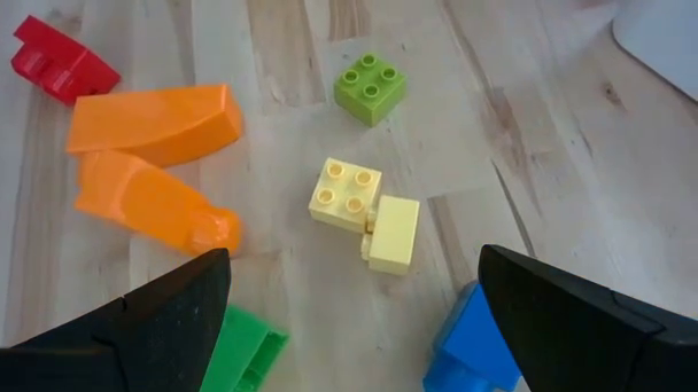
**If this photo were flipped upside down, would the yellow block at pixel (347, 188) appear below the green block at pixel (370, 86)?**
No

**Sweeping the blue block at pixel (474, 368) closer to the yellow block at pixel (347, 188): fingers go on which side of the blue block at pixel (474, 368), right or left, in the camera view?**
Right

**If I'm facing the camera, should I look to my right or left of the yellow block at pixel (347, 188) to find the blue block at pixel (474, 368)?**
Left

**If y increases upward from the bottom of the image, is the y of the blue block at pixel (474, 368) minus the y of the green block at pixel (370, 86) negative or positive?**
Negative

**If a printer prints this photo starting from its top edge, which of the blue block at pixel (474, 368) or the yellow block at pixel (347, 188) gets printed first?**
The yellow block

